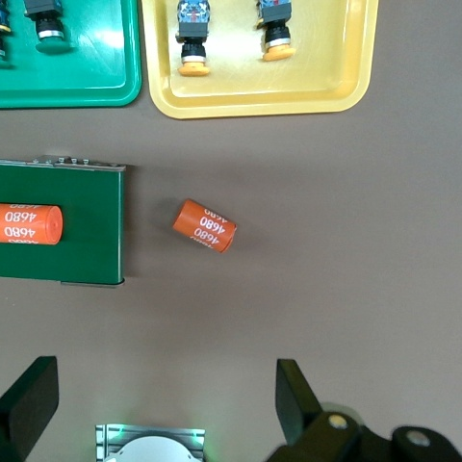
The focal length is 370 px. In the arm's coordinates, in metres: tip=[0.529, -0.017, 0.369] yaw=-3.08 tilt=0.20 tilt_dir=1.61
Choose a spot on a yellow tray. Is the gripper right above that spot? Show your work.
Yellow tray: at (323, 77)
Going straight down, the gripper lands at: (185, 190)
Offset right in the image ~ 0.179 m
Offset up in the image ~ 0.144 m
Image right, in the arm's axes = (cos(yaw), sin(yaw)) = (cos(-3.08), sin(-3.08)) = (-0.998, -0.062)
Image up, in the arm's axes = (-sin(yaw), cos(yaw)) = (0.062, -0.998)
Move = offset right * image right + offset up * image up = 0.179 * (-0.998, -0.062) + 0.144 * (0.062, -0.998) = (-0.170, -0.155) m
Goal = tip + move = (0.529, -0.017) + (-0.170, -0.155) = (0.359, -0.172) m
Length of the move = sqrt((-0.170)**2 + (-0.155)**2) = 0.230 m
Lined up (within 0.02 m)? 0.230 >= 0.02, so no
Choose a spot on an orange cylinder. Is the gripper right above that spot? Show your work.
Orange cylinder: at (15, 223)
Going straight down, the gripper lands at: (185, 190)
Offset right in the image ~ -0.195 m
Offset up in the image ~ -0.015 m
Image right, in the arm's axes = (cos(yaw), sin(yaw)) = (cos(-3.08), sin(-3.08)) = (-0.998, -0.062)
Image up, in the arm's axes = (-sin(yaw), cos(yaw)) = (0.062, -0.998)
Move = offset right * image right + offset up * image up = -0.195 * (-0.998, -0.062) + (-0.015) * (0.062, -0.998) = (0.194, 0.027) m
Goal = tip + move = (0.529, -0.017) + (0.194, 0.027) = (0.723, 0.010) m
Length of the move = sqrt(0.194**2 + 0.027**2) = 0.196 m
Lined up (within 0.02 m)? 0.196 >= 0.02, so no
